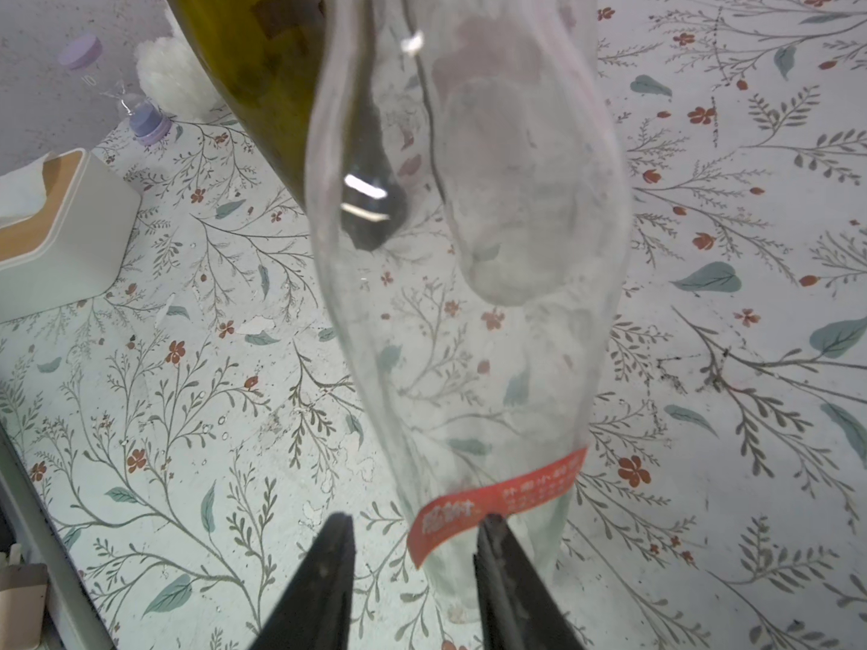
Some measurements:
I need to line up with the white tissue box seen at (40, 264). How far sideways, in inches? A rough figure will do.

13 inches to the left

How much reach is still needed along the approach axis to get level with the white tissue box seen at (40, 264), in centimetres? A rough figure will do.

~26 centimetres

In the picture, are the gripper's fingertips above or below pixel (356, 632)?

above

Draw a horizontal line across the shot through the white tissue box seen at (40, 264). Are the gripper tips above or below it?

below

